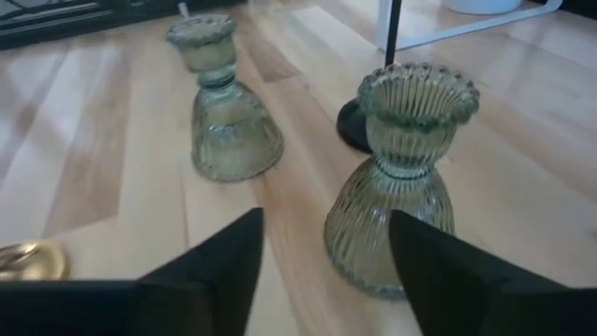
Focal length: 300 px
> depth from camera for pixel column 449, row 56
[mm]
299 millimeters
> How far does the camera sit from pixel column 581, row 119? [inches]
8.5 inches
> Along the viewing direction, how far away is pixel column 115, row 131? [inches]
10.5 inches
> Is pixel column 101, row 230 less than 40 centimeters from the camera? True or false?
true
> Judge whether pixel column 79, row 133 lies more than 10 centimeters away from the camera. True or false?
true
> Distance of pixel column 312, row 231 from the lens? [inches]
6.8 inches
